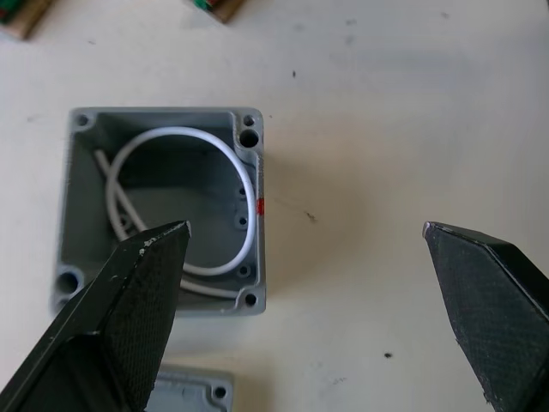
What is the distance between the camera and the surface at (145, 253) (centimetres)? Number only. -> 7.2
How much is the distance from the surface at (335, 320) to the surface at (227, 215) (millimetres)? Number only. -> 68
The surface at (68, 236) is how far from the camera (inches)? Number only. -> 4.5
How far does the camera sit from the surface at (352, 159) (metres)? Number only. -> 0.170
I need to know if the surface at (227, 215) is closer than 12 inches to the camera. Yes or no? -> Yes.
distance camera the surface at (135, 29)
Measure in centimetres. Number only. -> 17.8
